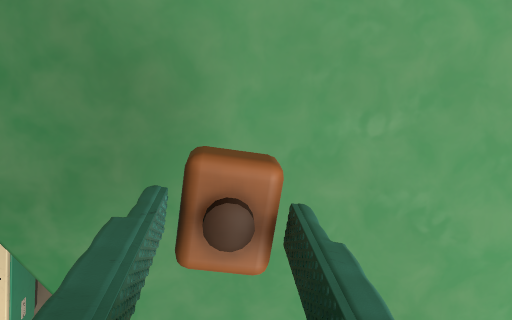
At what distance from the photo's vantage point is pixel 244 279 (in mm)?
377

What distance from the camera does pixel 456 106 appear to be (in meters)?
0.352

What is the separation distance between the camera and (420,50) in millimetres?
338

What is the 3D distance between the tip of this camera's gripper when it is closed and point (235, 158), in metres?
0.035

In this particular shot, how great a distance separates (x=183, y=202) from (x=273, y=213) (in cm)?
4.3

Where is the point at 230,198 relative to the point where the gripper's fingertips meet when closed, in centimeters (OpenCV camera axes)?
(0.3, -1.1, -2.1)

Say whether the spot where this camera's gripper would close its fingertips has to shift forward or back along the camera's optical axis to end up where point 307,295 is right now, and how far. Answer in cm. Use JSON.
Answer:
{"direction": "back", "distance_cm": 5.6}

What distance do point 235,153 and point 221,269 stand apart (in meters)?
0.057

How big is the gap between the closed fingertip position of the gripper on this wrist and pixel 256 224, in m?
0.022

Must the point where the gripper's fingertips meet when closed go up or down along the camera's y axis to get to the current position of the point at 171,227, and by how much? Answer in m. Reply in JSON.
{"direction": "down", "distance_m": 0.031}

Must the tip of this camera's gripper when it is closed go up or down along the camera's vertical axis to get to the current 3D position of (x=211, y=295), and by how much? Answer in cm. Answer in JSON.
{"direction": "down", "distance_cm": 9.9}

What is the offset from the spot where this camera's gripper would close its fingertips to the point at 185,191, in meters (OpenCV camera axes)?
(-0.018, -0.015, -0.019)

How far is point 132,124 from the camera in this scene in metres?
0.335

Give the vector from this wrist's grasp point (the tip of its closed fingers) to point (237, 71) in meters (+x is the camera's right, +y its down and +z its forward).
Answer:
(-0.001, -0.103, 0.125)

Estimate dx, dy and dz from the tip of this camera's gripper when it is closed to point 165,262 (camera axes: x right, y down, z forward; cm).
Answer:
(-6.8, 6.5, 16.1)

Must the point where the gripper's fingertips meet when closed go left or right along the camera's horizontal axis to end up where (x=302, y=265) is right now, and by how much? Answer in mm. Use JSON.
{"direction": "right", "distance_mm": 34}

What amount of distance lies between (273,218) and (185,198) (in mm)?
43

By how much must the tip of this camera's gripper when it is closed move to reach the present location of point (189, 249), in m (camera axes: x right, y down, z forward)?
(-0.017, 0.013, -0.015)

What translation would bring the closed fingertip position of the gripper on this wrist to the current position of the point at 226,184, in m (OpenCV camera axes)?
(0.001, -0.018, -0.021)

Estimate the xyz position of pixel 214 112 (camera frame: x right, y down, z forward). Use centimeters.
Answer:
(-3.5, -4.0, 33.8)
